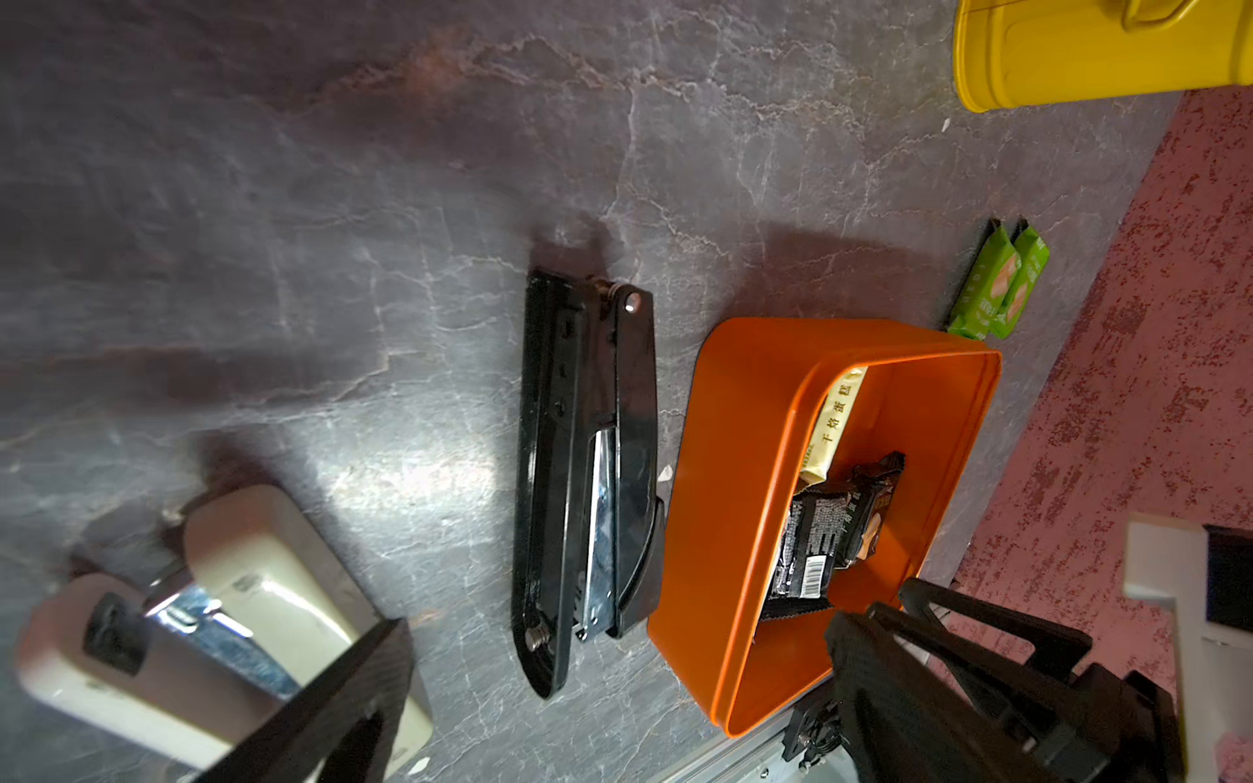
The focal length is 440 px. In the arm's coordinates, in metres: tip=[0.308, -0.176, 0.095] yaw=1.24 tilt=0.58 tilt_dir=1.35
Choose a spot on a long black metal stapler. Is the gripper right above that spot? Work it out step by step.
Long black metal stapler: pixel (585, 395)
Where the gripper would land: (494, 456)
Error right in the picture ≈ 0.022 m
Error up in the picture ≈ 0.028 m
Picture right, in the arm's axes = (cos(yaw), sin(yaw)) = (cos(1.24), sin(1.24)) = (0.325, 0.946)
Picture up, in the arm's axes = (-sin(yaw), cos(yaw)) = (-0.946, 0.325)
Move = error right · picture right + error up · picture up = 0.022 · (0.325, 0.946) + 0.028 · (-0.946, 0.325) = (-0.019, 0.030) m
Target = tip + move = (0.308, -0.176) + (-0.019, 0.030) = (0.289, -0.146) m
Length of the move = √((-0.019)² + 0.030²) = 0.036 m
Lined up (within 0.02 m)? 0.036 ≥ 0.02, so no
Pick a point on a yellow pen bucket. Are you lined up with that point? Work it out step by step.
Yellow pen bucket: pixel (1033, 50)
Where the gripper would land: (494, 456)
Error right in the picture ≈ 0.258 m
Error up in the picture ≈ 0.138 m
Picture right, in the arm's axes = (cos(yaw), sin(yaw)) = (cos(1.24), sin(1.24)) = (0.325, 0.946)
Picture up, in the arm's axes = (-sin(yaw), cos(yaw)) = (-0.946, 0.325)
Move = error right · picture right + error up · picture up = 0.258 · (0.325, 0.946) + 0.138 · (-0.946, 0.325) = (-0.047, 0.289) m
Target = tip + move = (0.308, -0.176) + (-0.047, 0.289) = (0.261, 0.113) m
Length of the move = √((-0.047)² + 0.289²) = 0.293 m
Lined up (within 0.02 m)? 0.293 ≥ 0.02, so no
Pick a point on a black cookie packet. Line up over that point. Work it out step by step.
Black cookie packet: pixel (837, 512)
Where the gripper would land: (494, 456)
Error right in the picture ≈ 0.181 m
Error up in the picture ≈ -0.078 m
Picture right, in the arm's axes = (cos(yaw), sin(yaw)) = (cos(1.24), sin(1.24)) = (0.325, 0.946)
Picture up, in the arm's axes = (-sin(yaw), cos(yaw)) = (-0.946, 0.325)
Move = error right · picture right + error up · picture up = 0.181 · (0.325, 0.946) + (-0.078) · (-0.946, 0.325) = (0.133, 0.146) m
Target = tip + move = (0.308, -0.176) + (0.133, 0.146) = (0.441, -0.030) m
Length of the move = √(0.133² + 0.146²) = 0.197 m
Lined up before the move (within 0.02 m)? 0.197 ≥ 0.02, so no
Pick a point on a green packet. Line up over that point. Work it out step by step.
Green packet: pixel (1033, 251)
Where the gripper would land: (494, 456)
Error right in the picture ≈ 0.424 m
Error up in the picture ≈ 0.040 m
Picture right, in the arm's axes = (cos(yaw), sin(yaw)) = (cos(1.24), sin(1.24)) = (0.325, 0.946)
Picture up, in the arm's axes = (-sin(yaw), cos(yaw)) = (-0.946, 0.325)
Move = error right · picture right + error up · picture up = 0.424 · (0.325, 0.946) + 0.040 · (-0.946, 0.325) = (0.100, 0.414) m
Target = tip + move = (0.308, -0.176) + (0.100, 0.414) = (0.408, 0.238) m
Length of the move = √(0.100² + 0.414²) = 0.426 m
Lined up before the move (within 0.02 m)? 0.426 ≥ 0.02, so no
